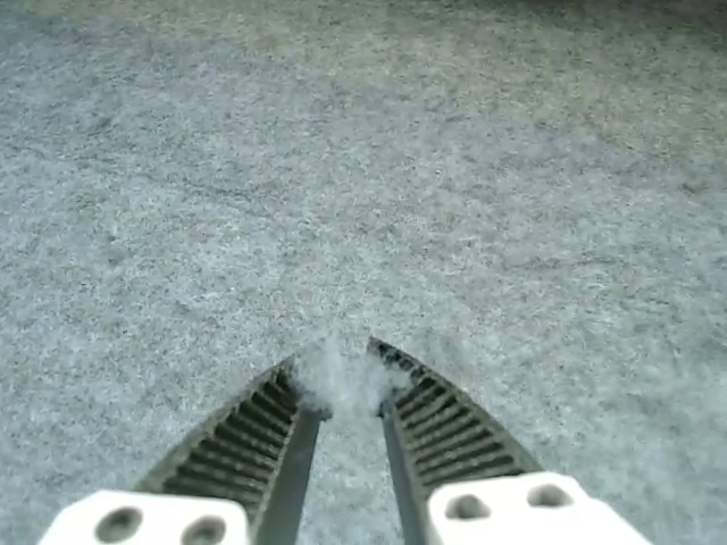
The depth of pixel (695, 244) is 22.6 centimeters.
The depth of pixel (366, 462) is 18.4 centimeters.
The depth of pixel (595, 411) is 19.1 centimeters.
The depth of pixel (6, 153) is 26.3 centimeters.
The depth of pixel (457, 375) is 19.9 centimeters.
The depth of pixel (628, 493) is 17.7 centimeters.
